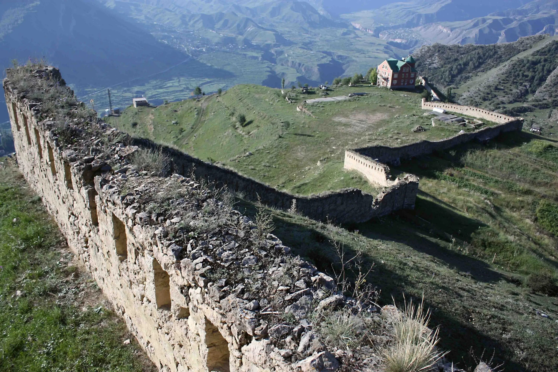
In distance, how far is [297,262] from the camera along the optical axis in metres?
5.09

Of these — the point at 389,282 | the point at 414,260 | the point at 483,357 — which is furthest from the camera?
the point at 414,260

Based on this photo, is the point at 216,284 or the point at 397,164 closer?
the point at 216,284

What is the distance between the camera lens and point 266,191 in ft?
52.4

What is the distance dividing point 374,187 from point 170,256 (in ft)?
60.4

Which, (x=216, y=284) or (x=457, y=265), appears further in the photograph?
(x=457, y=265)

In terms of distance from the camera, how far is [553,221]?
22047mm

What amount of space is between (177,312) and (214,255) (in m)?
1.09

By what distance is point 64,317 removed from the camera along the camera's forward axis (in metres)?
7.80

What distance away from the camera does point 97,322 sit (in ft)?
25.4

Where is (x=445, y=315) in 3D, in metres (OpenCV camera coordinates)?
(4.13, 3.20, 9.52)

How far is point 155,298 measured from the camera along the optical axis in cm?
599

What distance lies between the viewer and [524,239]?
19625 mm

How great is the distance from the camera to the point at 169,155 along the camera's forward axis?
1360 cm

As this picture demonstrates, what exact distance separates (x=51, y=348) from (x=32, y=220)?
224 inches

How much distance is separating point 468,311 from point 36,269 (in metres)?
10.8

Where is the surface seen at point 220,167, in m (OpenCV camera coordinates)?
(-2.57, -0.84, 17.02)

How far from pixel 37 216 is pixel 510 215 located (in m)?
23.0

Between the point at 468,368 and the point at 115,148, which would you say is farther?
the point at 115,148

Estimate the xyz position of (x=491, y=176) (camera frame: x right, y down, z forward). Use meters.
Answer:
(14.51, -0.64, 26.23)

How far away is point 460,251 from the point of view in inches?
671

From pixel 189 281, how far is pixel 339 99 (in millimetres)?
47532

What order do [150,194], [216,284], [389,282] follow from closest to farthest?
[216,284]
[150,194]
[389,282]
